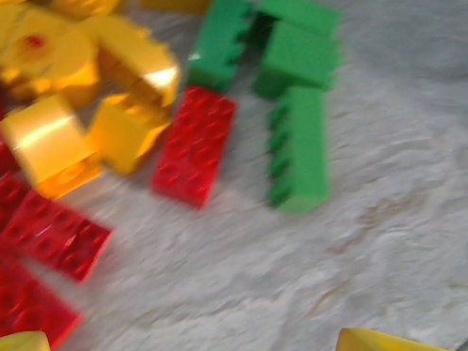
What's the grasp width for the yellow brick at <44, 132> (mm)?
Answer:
My estimate is 35 mm.
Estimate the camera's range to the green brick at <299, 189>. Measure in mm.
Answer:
Maybe 187 mm.
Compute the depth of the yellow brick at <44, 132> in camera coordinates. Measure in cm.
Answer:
The camera is 18 cm from the yellow brick at <44, 132>.
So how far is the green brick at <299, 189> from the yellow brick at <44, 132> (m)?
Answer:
I'd say 0.13 m.
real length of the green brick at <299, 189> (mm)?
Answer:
I'd say 70 mm.
